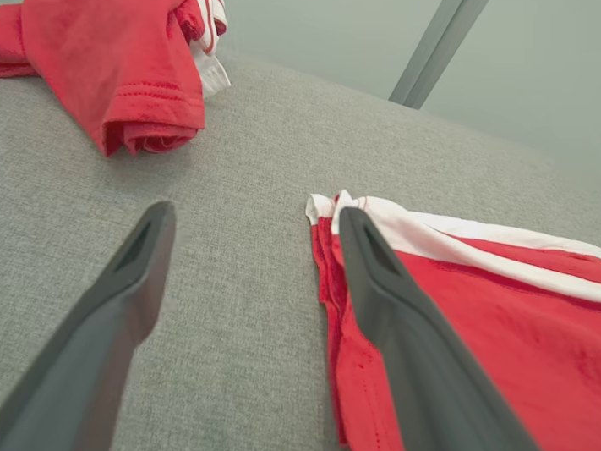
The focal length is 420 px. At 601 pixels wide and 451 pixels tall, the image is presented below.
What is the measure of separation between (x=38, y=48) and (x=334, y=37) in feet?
1.574

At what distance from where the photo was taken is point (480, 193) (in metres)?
0.335

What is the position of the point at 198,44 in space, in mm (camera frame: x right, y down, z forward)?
(-60, -106, 230)

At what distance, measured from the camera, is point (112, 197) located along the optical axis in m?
0.198

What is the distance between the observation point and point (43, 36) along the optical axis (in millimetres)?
219

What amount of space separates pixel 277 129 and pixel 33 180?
6.49 inches

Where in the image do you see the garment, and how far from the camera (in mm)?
[549, 364], 222 mm

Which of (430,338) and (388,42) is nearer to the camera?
(430,338)

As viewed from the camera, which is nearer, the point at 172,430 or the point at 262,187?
the point at 172,430

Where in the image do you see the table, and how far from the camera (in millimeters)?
(41, 211), 179 millimeters

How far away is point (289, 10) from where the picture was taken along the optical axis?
1.884 ft

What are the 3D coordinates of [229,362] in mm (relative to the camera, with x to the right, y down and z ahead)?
(-29, 56, 171)

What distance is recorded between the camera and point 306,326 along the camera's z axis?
7.68 inches

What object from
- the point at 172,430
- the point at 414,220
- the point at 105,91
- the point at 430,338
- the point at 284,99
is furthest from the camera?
the point at 284,99

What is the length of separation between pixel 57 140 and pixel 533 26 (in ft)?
2.326

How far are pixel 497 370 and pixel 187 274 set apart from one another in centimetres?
15.3

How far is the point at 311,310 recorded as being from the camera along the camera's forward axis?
0.202 metres

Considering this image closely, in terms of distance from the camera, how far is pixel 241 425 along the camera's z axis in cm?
15.9

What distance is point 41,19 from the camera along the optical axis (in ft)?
0.715
